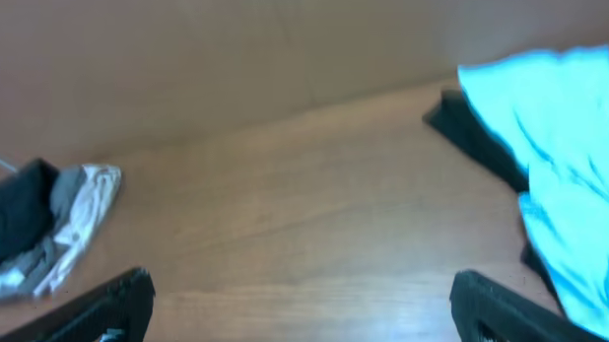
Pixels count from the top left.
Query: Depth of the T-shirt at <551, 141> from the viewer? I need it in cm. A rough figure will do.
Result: 46 cm
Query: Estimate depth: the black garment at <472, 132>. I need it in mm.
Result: 528 mm
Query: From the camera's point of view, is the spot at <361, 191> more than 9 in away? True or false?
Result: true
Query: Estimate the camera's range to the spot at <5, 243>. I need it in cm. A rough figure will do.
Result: 60 cm
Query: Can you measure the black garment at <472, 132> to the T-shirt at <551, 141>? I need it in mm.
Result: 106 mm
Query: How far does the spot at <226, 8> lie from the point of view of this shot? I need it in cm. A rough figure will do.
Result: 52 cm
